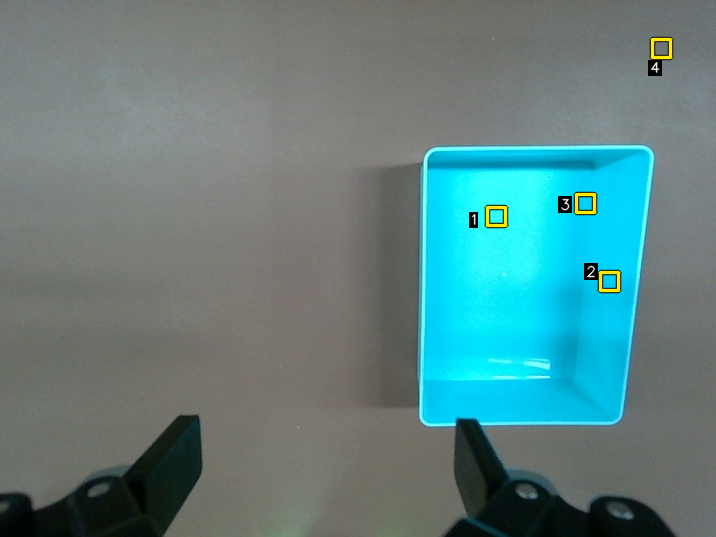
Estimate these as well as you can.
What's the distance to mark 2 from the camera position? I'd say 51.4 centimetres.
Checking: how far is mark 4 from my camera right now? Roughly 51.6 centimetres from the viewpoint.
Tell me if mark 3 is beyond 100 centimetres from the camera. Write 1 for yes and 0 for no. 0
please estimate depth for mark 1 Its depth is about 55.9 centimetres.
